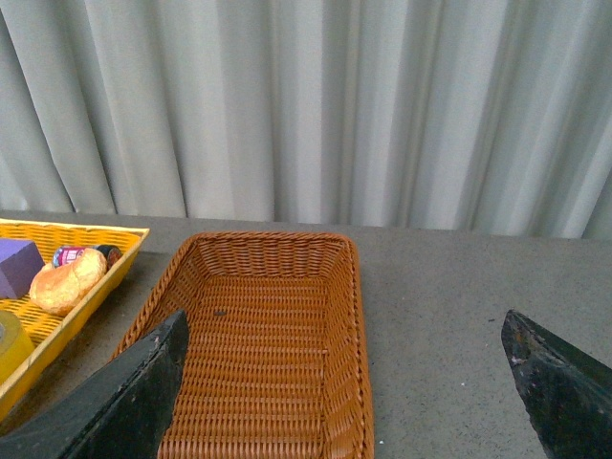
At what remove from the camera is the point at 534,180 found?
0.635m

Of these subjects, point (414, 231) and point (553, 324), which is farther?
point (414, 231)

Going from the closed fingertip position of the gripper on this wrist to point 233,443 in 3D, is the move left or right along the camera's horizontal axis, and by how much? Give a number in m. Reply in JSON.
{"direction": "left", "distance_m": 0.073}

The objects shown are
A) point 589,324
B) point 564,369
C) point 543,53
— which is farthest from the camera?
point 543,53

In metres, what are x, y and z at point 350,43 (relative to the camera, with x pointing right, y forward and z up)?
(0.069, 0.589, 0.297)

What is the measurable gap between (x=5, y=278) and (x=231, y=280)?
0.977ft

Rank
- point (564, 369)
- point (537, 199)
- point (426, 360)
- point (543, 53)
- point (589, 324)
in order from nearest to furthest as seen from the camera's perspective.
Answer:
point (564, 369), point (426, 360), point (589, 324), point (543, 53), point (537, 199)

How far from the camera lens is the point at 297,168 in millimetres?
681

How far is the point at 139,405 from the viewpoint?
0.247ft

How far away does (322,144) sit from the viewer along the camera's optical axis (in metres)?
0.641

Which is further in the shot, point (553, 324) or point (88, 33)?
point (88, 33)

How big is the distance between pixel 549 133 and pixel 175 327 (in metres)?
0.675

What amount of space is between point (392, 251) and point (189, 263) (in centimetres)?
32.8

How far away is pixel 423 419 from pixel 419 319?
146mm

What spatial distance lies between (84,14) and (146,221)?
1.144ft

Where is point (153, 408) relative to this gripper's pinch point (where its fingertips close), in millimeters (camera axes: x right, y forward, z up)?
(-41, -20, -15)

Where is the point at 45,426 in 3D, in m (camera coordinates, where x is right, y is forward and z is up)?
(-0.043, 0.062, -0.031)

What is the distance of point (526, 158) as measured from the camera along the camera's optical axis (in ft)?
2.042

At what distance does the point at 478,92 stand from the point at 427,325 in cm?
36.2

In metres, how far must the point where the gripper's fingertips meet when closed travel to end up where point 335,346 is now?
0.331

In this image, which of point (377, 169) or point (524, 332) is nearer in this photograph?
point (524, 332)

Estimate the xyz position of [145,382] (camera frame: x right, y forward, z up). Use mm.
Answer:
(-33, 77, -30)

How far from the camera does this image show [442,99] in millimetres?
616

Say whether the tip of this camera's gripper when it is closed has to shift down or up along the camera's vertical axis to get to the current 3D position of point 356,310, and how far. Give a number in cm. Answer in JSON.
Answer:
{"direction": "down", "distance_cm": 6.1}

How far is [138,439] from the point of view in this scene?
0.076 metres

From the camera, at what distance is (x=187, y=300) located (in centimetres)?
49.0

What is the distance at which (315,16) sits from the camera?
543mm
